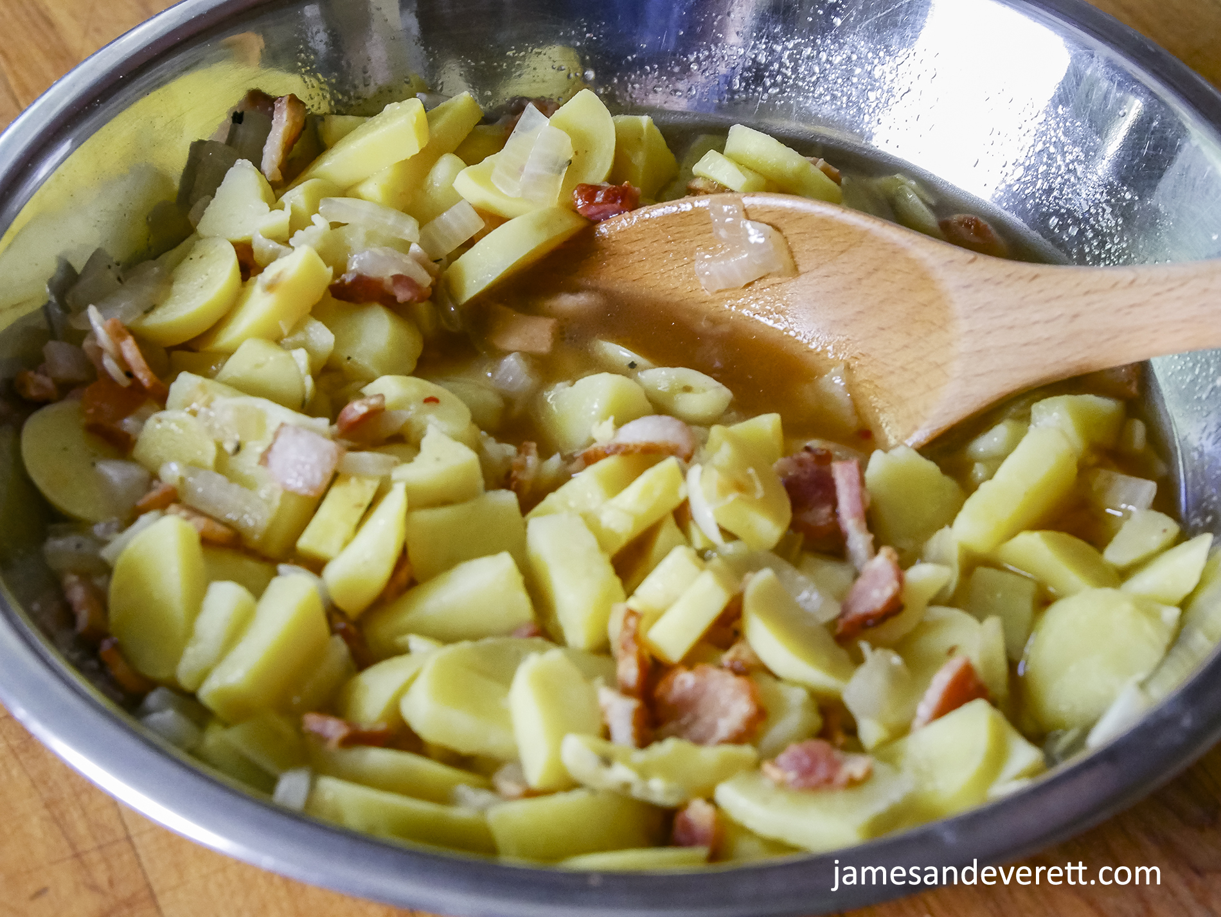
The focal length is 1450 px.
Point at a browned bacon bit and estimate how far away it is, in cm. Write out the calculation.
Location: (817, 767)
Edges: (762, 767), (872, 768)
Size in the image = sqrt((872 - 762)^2 + (768 - 767)^2) = 110 px
Physical size: about 1.9 cm
Distance = focal length * physical size / size in the image = 1450 * 1.9 / 110 = 25.0 cm
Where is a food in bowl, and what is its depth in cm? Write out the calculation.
Location: (570, 509)
Edges: (24, 373), (1177, 663)
Size in the image = sqrt((1177 - 24)^2 + (663 - 373)^2) = 1189 px
Physical size: about 24.3 cm
Distance = focal length * physical size / size in the image = 1450 * 24.3 / 1189 = 29.6 cm
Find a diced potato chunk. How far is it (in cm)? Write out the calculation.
Location: (816, 810)
Edges: (720, 807), (901, 807)
Size in the image = 901 - 720 = 181 px
Physical size: about 3.0 cm
Distance = focal length * physical size / size in the image = 1450 * 3.0 / 181 = 24.0 cm
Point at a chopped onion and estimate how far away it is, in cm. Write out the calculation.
Location: (370, 216)
Edges: (319, 203), (419, 230)
Size in the image = sqrt((419 - 319)^2 + (230 - 203)^2) = 104 px
Physical size: about 2.5 cm
Distance = focal length * physical size / size in the image = 1450 * 2.5 / 104 = 34.9 cm
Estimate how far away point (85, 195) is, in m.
0.325
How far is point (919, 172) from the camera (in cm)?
39.6
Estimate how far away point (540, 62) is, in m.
0.399
